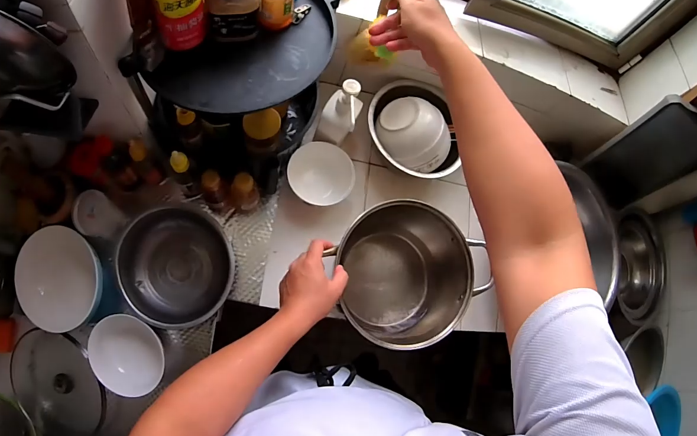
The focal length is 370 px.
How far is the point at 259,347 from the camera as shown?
1.422ft

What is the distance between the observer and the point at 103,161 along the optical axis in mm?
539

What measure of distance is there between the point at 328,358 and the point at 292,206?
776 millimetres

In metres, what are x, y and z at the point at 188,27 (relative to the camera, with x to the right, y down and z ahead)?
(-0.190, -0.228, 0.364)

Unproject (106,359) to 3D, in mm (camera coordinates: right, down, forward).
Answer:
(-434, 269, 521)

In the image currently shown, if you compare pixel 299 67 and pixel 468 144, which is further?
pixel 299 67

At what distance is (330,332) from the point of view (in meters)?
1.339

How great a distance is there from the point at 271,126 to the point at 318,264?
0.795 feet

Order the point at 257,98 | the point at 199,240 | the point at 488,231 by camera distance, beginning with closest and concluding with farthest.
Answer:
the point at 488,231, the point at 257,98, the point at 199,240

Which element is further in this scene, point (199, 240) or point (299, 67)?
point (199, 240)

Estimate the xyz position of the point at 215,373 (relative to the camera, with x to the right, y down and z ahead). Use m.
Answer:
(-0.153, 0.185, 0.382)

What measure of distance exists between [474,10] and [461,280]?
53.3 cm

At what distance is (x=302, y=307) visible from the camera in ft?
1.592

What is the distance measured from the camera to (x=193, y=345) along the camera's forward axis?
2.040 ft

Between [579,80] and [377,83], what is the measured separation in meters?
0.518

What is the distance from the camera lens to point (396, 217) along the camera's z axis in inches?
27.23

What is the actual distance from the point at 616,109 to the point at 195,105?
0.959 m

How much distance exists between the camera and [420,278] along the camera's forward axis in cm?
73.4

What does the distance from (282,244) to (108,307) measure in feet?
1.208

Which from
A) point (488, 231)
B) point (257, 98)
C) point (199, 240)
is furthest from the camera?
point (199, 240)

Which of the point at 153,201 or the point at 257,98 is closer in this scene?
the point at 257,98

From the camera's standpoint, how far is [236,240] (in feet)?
2.215

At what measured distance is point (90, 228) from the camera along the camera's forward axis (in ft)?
1.734
